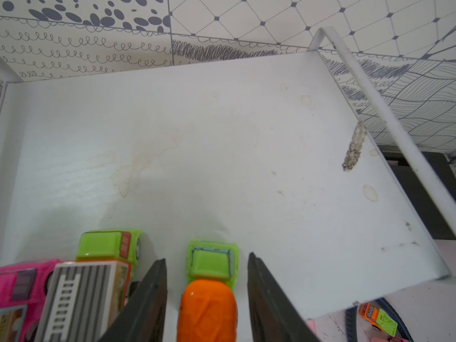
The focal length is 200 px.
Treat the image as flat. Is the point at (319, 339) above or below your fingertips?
below
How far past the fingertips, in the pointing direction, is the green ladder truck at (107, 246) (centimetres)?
0.7
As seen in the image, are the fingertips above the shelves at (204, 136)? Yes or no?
no
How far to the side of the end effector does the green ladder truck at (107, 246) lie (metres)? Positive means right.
-0.049
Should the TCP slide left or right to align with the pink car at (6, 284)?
left
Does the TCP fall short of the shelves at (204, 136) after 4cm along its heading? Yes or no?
yes
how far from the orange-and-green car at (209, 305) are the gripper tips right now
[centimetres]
1.5
